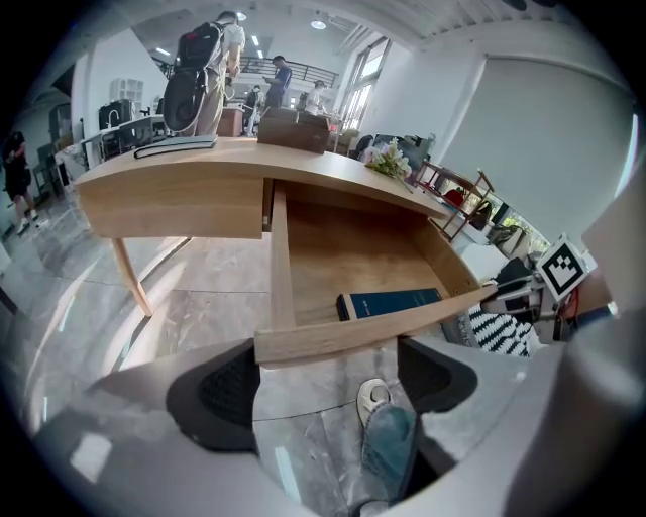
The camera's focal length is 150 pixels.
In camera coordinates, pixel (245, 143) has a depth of 27.8 cm.
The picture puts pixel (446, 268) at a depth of 26.7 cm.
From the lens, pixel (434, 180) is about 152.7 cm away.
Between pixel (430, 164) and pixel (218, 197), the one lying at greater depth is pixel (430, 164).
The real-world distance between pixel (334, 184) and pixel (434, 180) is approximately 208.8 cm.
